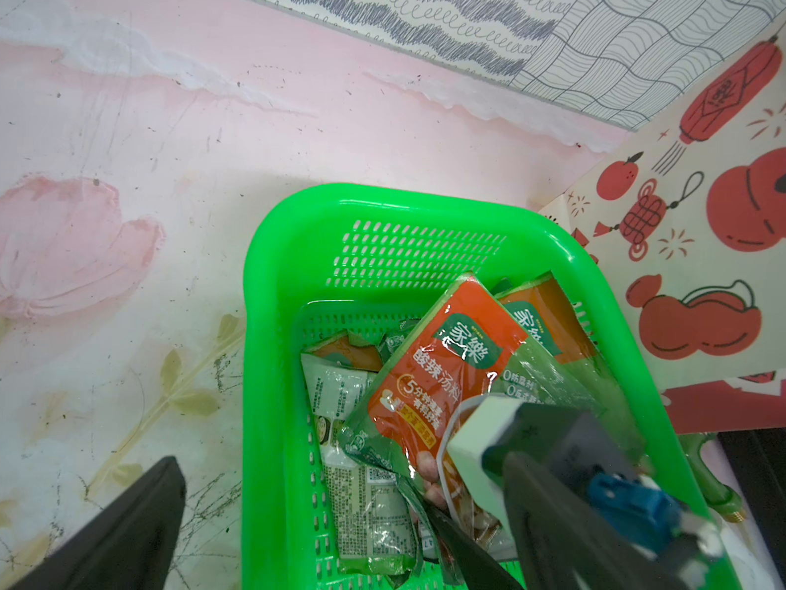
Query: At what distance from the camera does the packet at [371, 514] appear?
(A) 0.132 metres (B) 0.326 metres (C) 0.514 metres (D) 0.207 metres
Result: D
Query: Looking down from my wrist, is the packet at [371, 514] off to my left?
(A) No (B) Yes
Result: A
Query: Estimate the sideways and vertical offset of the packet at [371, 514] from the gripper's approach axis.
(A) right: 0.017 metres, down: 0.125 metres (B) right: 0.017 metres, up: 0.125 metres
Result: A
